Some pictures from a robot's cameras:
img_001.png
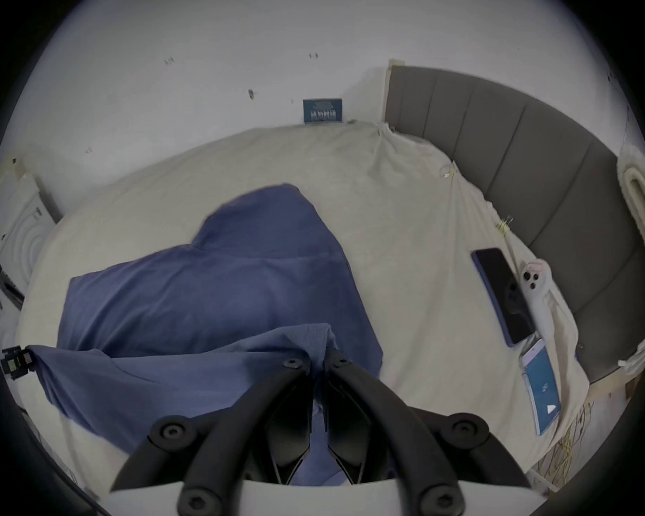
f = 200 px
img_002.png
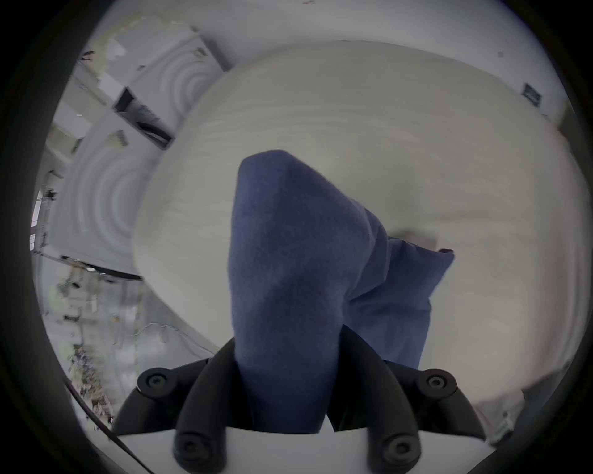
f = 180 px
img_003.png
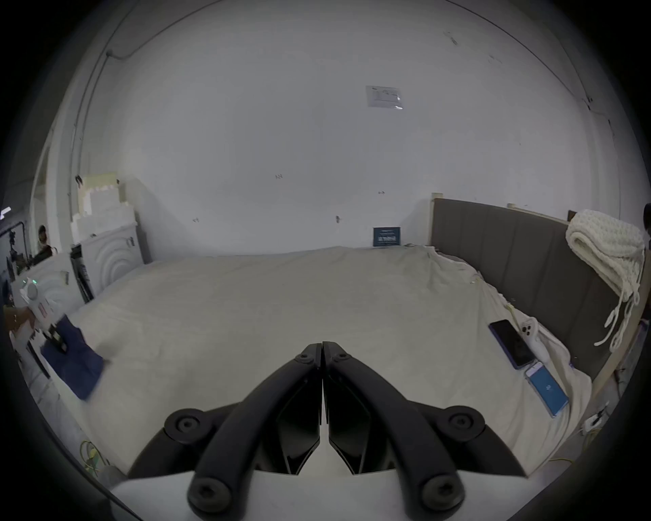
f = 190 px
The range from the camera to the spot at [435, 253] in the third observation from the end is 26.7 centimeters.
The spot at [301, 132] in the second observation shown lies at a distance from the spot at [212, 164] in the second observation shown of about 21.3 centimeters.
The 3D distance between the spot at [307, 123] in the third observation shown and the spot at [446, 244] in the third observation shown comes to 103.4 centimeters.
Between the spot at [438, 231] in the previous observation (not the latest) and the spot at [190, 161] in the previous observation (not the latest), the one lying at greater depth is the spot at [190, 161] in the previous observation (not the latest).
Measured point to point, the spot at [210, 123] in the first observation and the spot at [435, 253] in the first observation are 98.6 centimeters apart.
